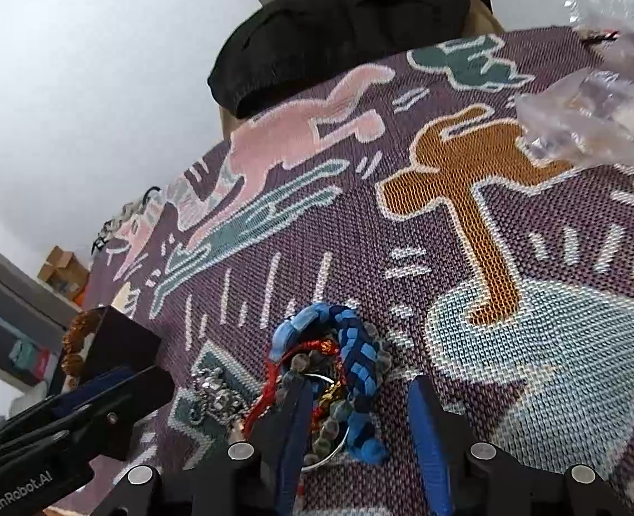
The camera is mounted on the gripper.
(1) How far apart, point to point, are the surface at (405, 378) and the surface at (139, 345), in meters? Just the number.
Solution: 0.224
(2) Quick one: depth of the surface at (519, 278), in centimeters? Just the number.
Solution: 14.1
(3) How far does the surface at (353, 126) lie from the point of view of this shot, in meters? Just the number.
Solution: 0.323
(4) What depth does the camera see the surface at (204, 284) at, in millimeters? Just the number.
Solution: 287
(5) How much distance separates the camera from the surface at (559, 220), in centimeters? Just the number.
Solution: 14.6
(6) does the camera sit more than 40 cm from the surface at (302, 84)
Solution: Yep.
